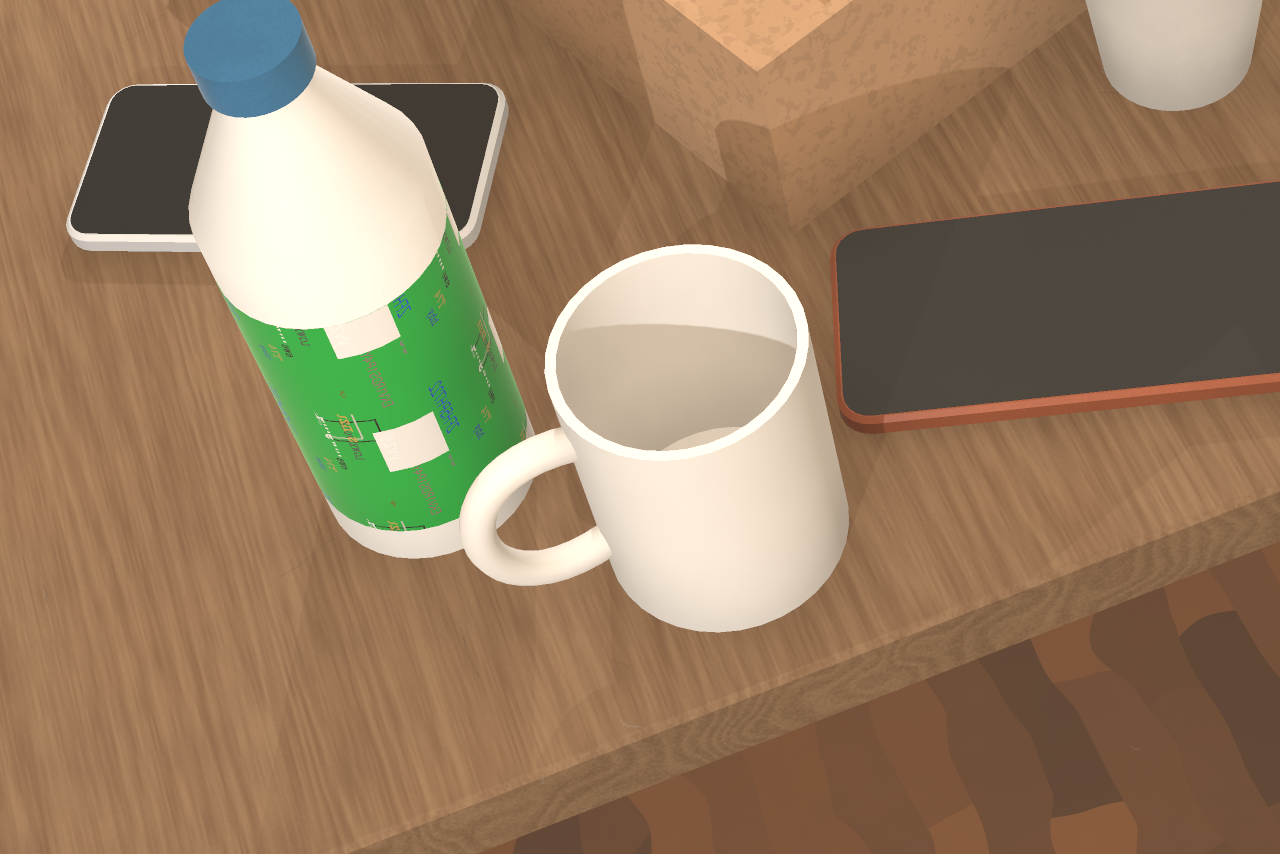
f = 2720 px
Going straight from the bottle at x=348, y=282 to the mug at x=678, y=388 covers 12.4 centimeters.
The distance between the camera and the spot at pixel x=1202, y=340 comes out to 78.1 centimeters.
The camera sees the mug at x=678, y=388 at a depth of 78.2 centimeters.
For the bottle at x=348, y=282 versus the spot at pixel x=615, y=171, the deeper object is the spot at pixel x=615, y=171.
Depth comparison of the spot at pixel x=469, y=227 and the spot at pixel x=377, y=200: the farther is the spot at pixel x=469, y=227.
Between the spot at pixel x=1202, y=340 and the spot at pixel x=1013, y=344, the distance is 5.4 centimeters.
